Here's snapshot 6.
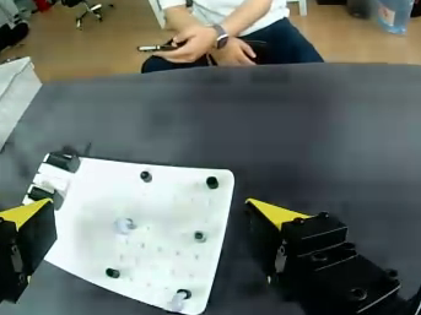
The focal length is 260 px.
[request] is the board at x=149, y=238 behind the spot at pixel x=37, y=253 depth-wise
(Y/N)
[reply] Y
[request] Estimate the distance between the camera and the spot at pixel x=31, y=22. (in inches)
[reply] roughly 134.0 inches
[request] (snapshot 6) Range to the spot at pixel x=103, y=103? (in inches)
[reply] roughly 16.2 inches
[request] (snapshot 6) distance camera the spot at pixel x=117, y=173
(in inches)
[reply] roughly 12.6 inches
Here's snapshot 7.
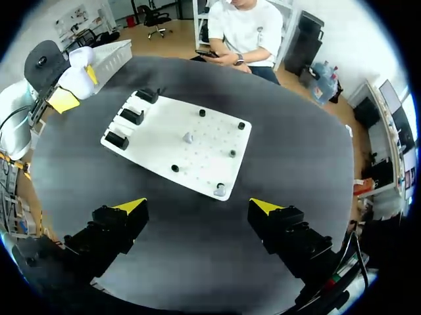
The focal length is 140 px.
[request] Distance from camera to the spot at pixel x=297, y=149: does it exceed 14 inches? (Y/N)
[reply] N
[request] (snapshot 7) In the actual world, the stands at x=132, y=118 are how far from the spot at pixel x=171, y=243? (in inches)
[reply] roughly 9.7 inches
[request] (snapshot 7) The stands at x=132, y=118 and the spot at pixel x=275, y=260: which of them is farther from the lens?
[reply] the stands at x=132, y=118
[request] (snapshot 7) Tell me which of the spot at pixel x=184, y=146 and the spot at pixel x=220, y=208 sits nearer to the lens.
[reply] the spot at pixel x=220, y=208
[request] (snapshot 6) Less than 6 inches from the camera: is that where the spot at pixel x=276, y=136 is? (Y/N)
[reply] N
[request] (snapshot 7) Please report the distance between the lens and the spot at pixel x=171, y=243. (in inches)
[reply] roughly 7.6 inches
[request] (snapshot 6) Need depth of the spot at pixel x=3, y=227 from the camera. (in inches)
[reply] roughly 2.4 inches
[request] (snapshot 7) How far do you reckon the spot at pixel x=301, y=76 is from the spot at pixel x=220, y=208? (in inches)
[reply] roughly 81.3 inches
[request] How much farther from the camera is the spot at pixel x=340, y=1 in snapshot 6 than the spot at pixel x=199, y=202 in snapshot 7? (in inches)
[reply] 55.0 inches
